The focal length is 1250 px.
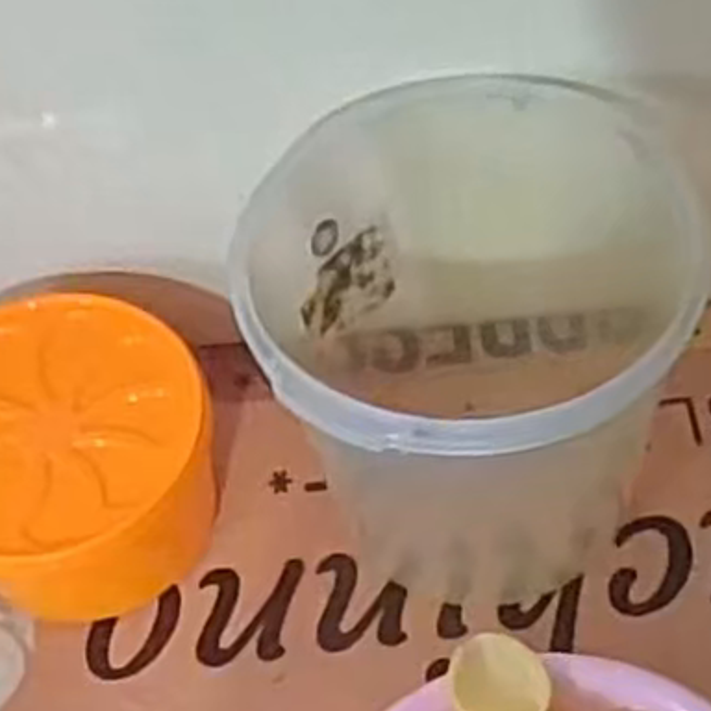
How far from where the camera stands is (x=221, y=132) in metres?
0.798

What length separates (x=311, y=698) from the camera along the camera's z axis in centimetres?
78.2

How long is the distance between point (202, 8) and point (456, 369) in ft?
1.037

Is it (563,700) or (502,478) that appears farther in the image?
(502,478)

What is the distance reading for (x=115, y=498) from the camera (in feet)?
2.481

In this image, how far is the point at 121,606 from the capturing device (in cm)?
84.7

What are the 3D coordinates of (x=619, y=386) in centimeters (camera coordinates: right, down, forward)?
(13.3, 1.6, 62.8)

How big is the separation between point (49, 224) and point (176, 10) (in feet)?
0.637

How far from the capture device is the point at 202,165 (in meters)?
0.810

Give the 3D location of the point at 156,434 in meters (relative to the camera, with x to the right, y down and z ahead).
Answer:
(-0.123, 0.050, 0.787)

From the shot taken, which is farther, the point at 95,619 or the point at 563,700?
the point at 95,619

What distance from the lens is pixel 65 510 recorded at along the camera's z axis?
750 millimetres

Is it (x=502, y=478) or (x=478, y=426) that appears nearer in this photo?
(x=478, y=426)

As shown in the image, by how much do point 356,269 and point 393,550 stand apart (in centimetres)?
18.5

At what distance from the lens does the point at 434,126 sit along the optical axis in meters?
0.794

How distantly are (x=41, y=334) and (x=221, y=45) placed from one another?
219 millimetres

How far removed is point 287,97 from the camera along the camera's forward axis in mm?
785

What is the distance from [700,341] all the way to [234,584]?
1.235 feet

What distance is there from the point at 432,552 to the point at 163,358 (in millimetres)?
213

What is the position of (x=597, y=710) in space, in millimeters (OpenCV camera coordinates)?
(134, 197, 673)

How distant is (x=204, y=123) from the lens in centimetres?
79.5
